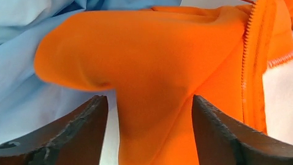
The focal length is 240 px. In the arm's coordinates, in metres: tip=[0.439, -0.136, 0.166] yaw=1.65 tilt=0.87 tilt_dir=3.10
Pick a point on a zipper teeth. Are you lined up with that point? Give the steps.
Zipper teeth: at (247, 37)
Spot straight below the gripper: (147, 99)
Offset right in the picture ≈ 0.072 m
Offset up in the picture ≈ 0.041 m
Picture right, in the arm's axes = (cos(yaw), sin(yaw)) = (cos(1.65), sin(1.65)) = (-0.079, 0.997)
Picture up, in the arm's axes = (-sin(yaw), cos(yaw)) = (-0.997, -0.079)
Move = offset right × picture right + offset up × picture up = 0.072 × (-0.079, 0.997) + 0.041 × (-0.997, -0.079) = (-0.047, 0.069) m
Target = tip + move = (0.439, -0.136) + (-0.047, 0.069) = (0.392, -0.067) m
Distance to move = √((-0.047)² + 0.069²) = 0.083 m
Lined up (within 0.02 m)? 0.083 ≥ 0.02, so no
